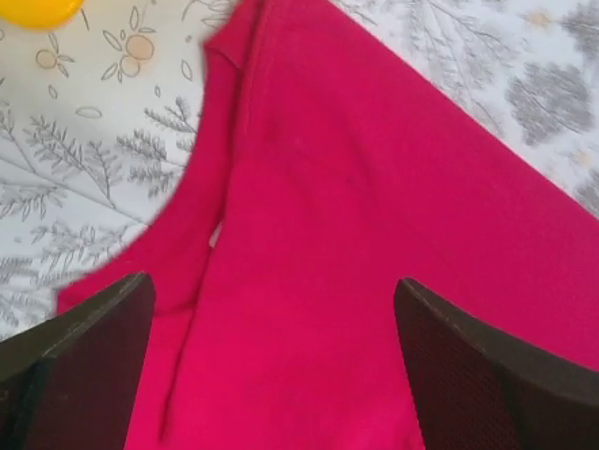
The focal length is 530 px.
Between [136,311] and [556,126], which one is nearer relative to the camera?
[136,311]

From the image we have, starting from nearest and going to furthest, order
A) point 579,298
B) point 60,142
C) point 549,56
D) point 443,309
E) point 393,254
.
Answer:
point 443,309, point 60,142, point 393,254, point 549,56, point 579,298

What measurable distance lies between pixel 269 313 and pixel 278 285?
0.017 meters

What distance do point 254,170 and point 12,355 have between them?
0.195 m

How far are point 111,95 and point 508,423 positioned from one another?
22.7 centimetres

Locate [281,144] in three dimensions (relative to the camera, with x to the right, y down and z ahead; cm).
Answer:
(-1.0, -4.1, 27.4)

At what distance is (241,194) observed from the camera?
0.898 ft

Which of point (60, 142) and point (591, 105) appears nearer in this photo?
point (60, 142)

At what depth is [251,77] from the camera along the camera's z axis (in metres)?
0.262

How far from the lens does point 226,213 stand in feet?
0.892

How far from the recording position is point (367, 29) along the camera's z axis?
0.289 m

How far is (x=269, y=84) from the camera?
26.6 cm

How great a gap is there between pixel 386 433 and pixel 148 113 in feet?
0.778

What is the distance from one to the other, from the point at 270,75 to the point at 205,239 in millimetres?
90

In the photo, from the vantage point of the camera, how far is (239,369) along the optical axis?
0.293 metres

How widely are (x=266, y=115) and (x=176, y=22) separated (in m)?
0.062

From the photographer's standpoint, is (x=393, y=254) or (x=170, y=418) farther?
(x=393, y=254)

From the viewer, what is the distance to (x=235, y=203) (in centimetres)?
27.3

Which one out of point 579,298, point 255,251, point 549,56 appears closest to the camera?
point 255,251

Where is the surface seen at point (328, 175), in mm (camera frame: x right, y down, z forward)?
(15, -27, 289)

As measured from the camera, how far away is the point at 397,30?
0.295m

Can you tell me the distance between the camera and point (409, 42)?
30.0 centimetres

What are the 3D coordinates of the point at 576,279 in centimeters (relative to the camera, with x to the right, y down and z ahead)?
(19.4, 3.9, 38.0)
